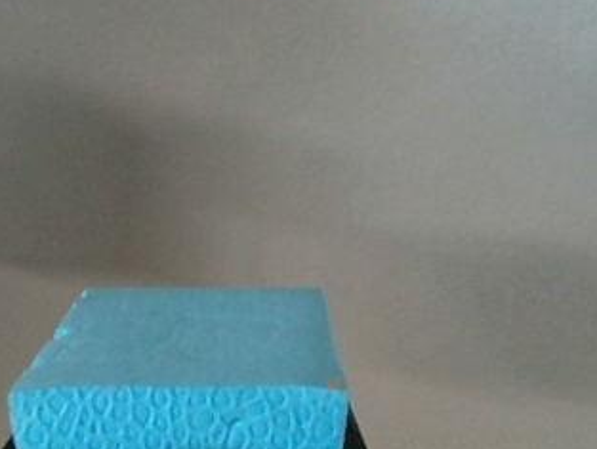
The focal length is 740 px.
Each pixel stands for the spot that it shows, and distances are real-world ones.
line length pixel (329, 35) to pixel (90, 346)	16 cm
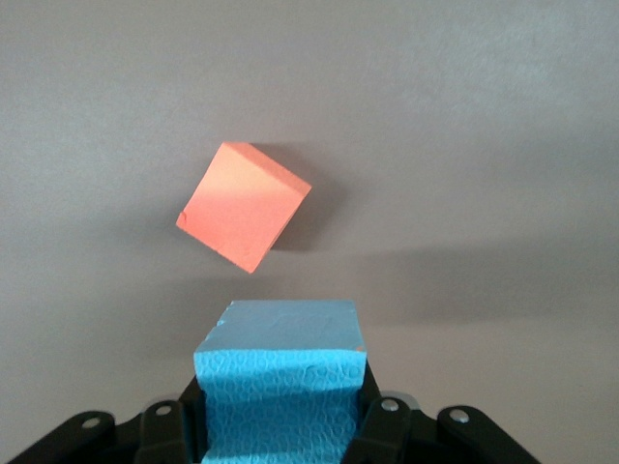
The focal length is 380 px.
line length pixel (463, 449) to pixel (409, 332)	21 cm
